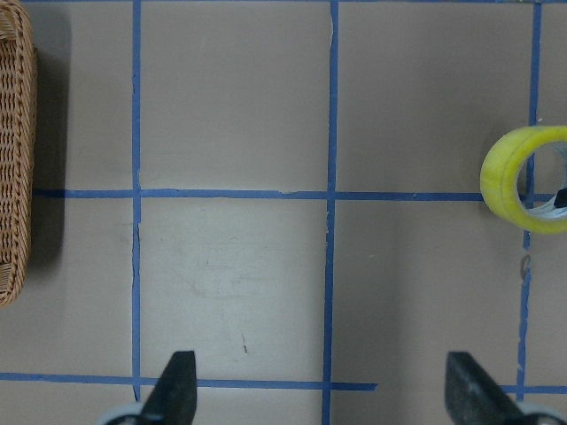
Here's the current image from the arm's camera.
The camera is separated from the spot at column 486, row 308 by 19.9 in.
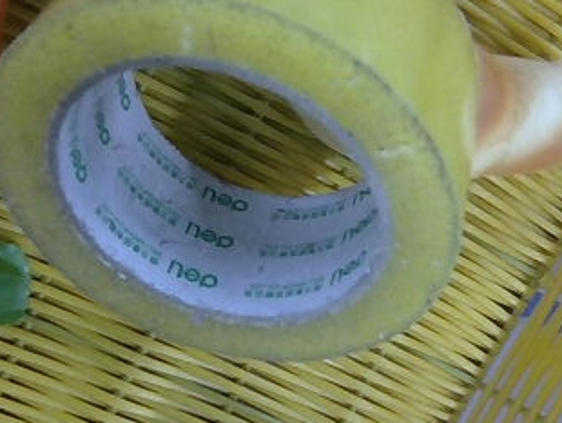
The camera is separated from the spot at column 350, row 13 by 6.4 in.
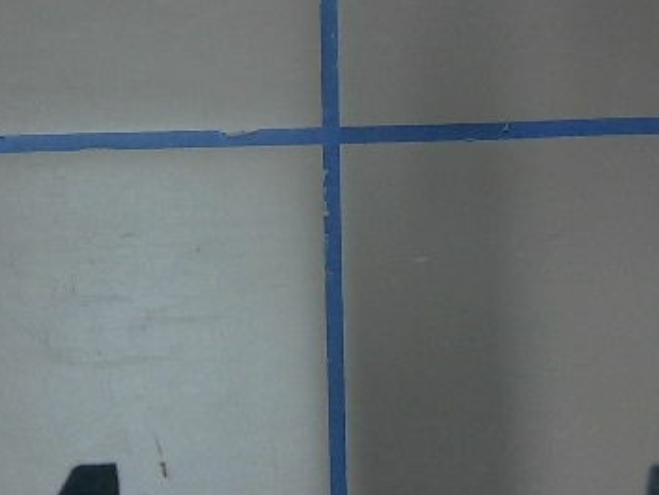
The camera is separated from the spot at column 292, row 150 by 19.6 in.
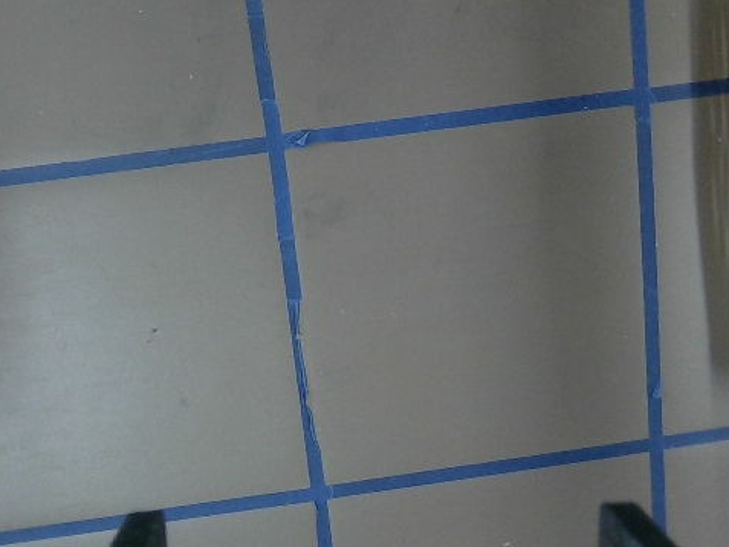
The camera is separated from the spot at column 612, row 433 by 19.9 in.
